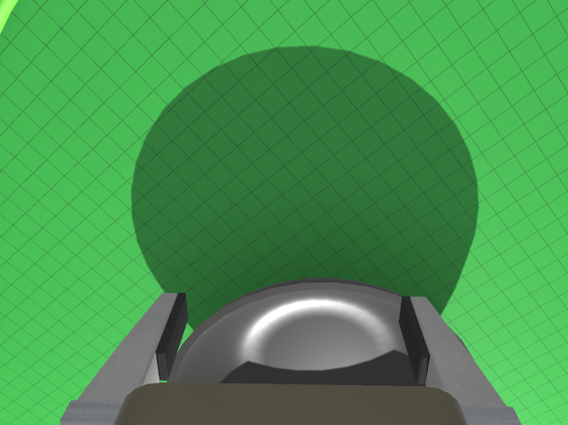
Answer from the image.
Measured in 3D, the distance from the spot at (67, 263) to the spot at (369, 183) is 12 cm.
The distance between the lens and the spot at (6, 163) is 18 cm.
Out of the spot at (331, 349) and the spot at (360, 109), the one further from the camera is the spot at (331, 349).
